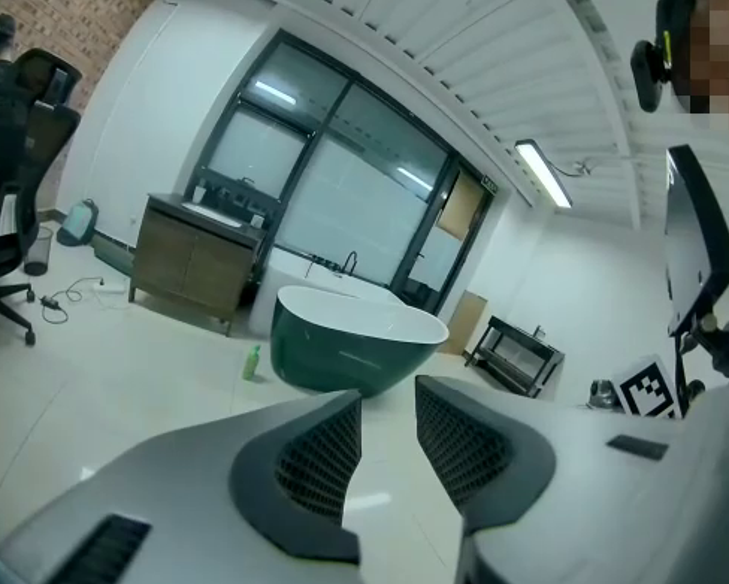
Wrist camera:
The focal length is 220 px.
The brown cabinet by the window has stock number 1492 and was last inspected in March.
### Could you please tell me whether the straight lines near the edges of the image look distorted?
Yes, wide-angle distortion

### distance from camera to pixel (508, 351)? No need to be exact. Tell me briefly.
Seen from the camera, pixel (508, 351) lies at a depth of 9 feet.

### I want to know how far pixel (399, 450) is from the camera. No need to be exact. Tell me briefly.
The depth of pixel (399, 450) is 4 feet.

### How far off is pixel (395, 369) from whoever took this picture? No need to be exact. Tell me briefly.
Looking through the camera, pixel (395, 369) is about 5 feet away.

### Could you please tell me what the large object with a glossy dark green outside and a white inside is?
It is a freestanding bathtub.

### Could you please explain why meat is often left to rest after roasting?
Resting lets the juices settle back into the meat, so less is lost when it is carved.

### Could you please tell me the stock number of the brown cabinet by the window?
The stock number of the brown cabinet is 1492.

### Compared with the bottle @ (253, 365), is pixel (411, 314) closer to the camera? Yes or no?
no

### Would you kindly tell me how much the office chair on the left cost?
Can't tell from the photo

